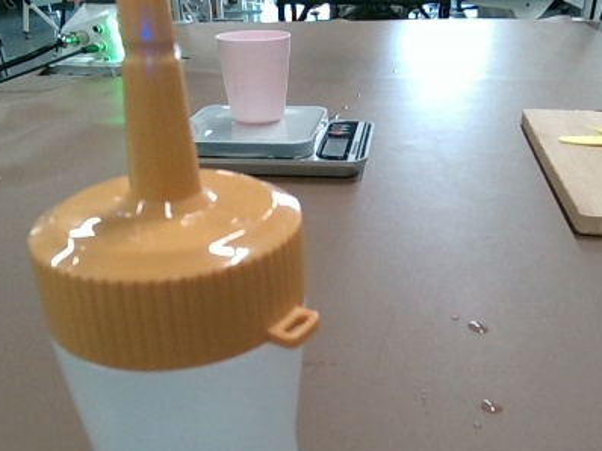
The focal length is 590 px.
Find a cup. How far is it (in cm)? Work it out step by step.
Position in the image: (253, 58)
Endpoints: (223, 77), (288, 77)
Size in the image = 288 - 223 = 65 px
Real size: about 6.5 cm
Depth = focal length * real size / size in the image = 590 * 6.5 / 65 = 59.0 cm
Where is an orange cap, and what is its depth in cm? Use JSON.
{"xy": [170, 264], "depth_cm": 9.4}
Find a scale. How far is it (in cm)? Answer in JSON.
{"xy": [307, 146], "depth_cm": 56.6}
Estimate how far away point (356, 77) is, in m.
0.981
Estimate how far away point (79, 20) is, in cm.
104.9
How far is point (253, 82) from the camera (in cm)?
57.8
